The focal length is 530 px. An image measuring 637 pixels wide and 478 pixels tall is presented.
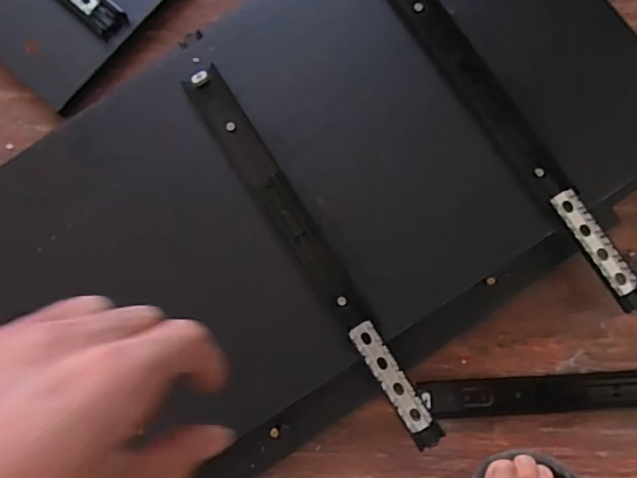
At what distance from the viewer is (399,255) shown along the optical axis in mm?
482

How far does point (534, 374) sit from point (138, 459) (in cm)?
40.5

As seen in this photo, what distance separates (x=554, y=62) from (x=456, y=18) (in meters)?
0.10

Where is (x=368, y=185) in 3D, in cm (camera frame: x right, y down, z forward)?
(4.6, -4.9, 49.4)

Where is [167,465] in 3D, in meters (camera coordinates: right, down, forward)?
(-0.063, 0.094, 0.222)

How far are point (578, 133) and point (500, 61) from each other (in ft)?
0.31

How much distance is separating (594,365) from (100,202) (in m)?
0.49

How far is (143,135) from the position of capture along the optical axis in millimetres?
548

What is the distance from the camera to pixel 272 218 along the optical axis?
48.4 centimetres

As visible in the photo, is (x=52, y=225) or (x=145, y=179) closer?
(x=52, y=225)

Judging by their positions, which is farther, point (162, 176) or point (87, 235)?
point (162, 176)

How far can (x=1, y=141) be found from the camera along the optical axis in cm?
55.8

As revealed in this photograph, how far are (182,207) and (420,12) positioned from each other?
12.30 inches

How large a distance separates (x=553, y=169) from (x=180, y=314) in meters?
0.40

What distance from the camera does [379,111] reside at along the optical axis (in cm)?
50.0

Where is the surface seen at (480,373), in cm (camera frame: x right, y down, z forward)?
(15.3, 12.7, 50.5)

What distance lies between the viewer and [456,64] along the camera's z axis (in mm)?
493

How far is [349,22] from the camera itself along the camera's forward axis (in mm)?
511

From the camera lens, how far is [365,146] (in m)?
0.50

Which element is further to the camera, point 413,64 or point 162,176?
point 162,176

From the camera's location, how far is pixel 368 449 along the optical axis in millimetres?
503
